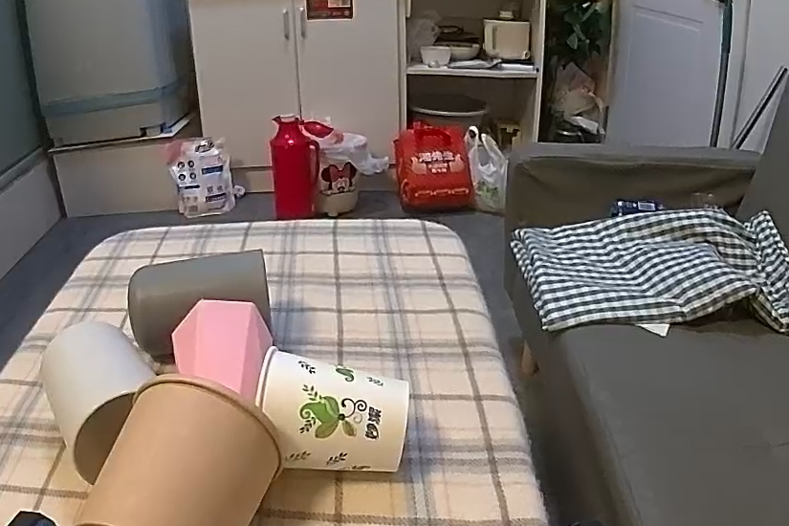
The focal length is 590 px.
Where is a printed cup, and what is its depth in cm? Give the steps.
Position in the image: (336, 417)
Opposite edges: (317, 470), (343, 367)
Size in the image = sqrt((343 - 317)^2 + (470 - 367)^2) = 106 px
Real size: about 5.8 cm
Distance = focal length * real size / size in the image = 590 * 5.8 / 106 = 32.3 cm
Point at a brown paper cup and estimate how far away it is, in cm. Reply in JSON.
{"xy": [181, 486], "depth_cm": 25.3}
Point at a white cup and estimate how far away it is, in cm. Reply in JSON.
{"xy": [91, 369], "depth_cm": 32.8}
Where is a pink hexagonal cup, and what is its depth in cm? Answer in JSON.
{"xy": [224, 343], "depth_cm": 36.0}
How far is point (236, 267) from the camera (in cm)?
42.1
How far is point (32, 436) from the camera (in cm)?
38.1
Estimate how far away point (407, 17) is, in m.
1.691
